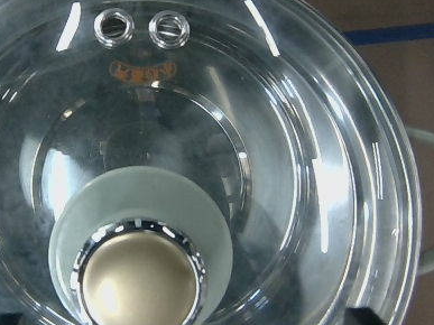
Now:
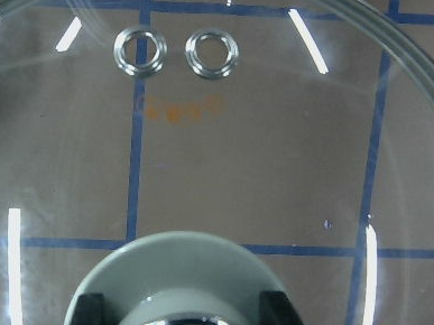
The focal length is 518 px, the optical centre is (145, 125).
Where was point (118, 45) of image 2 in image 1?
moved
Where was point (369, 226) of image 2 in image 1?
out of view
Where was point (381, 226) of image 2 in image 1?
out of view
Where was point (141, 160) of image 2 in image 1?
out of view
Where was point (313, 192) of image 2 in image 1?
out of view
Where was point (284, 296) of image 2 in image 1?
on the gripper
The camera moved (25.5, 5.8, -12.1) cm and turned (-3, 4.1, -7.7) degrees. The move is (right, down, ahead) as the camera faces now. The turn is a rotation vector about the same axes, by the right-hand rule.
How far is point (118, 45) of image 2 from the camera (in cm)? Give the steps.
Match in image 1: it moved, so can't triangulate
Estimated depth ≈ 21.7 cm
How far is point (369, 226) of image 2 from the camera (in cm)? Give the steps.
Match in image 1: out of view, so can't triangulate
Estimated depth ≈ 52.1 cm
